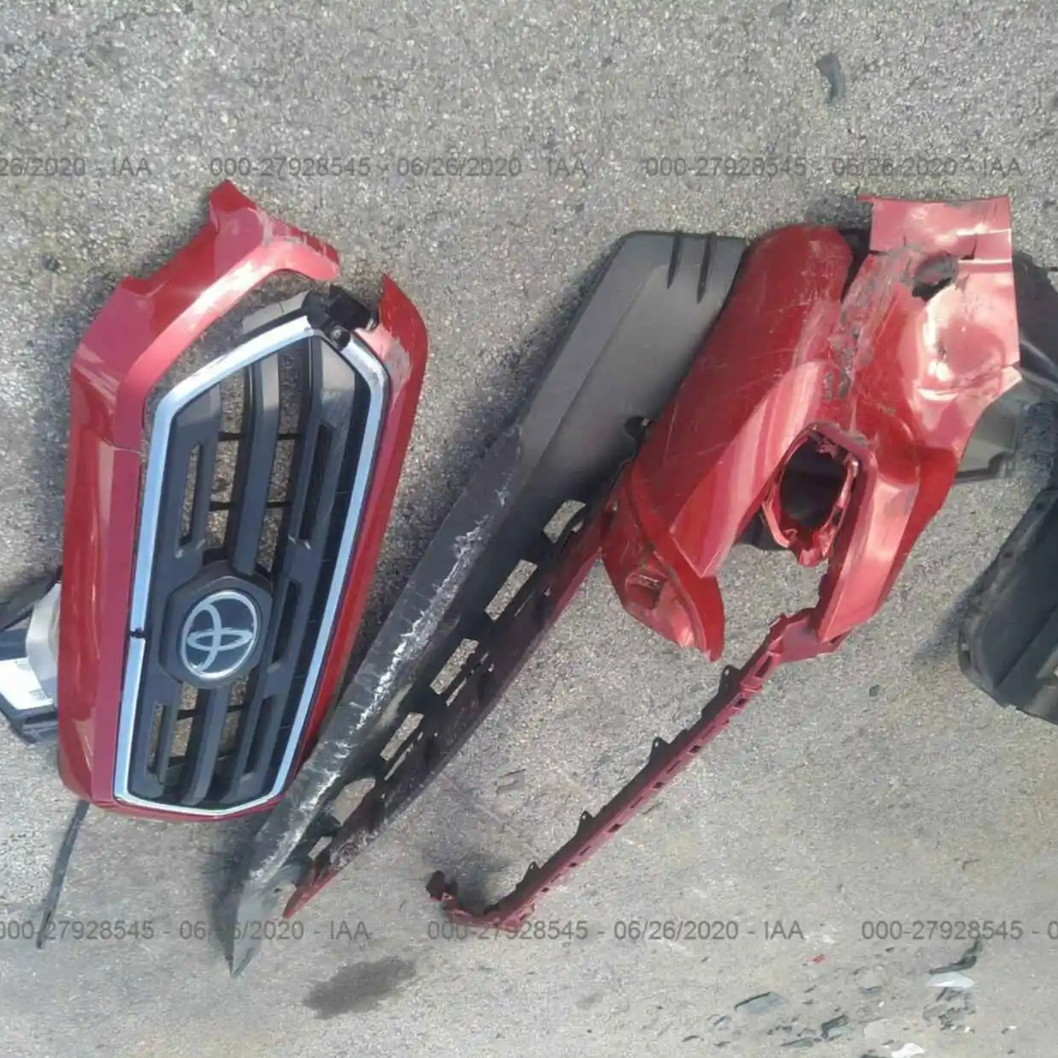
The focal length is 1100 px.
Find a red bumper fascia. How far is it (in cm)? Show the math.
Location: (122, 458)
Endpoints: (67, 784), (279, 221)
Span in pixels = √((279 - 67)² + (784 - 221)²) = 602 px
Actual span ≈ 92.8 cm
Distance from the camera = focal length · actual span / span in pixels = 1100 · 92.8 / 602 = 169.6 cm
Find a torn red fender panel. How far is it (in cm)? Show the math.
Location: (793, 461)
Endpoints: (472, 921), (990, 200)
Span in pixels = √((990 - 472)² + (921 - 200)²) = 888 px
Actual span ≈ 142.1 cm
Distance from the camera = focal length · actual span / span in pixels = 1100 · 142.1 / 888 = 176.0 cm
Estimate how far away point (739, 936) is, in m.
2.786
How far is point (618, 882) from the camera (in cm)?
267.2
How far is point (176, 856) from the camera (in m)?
2.511
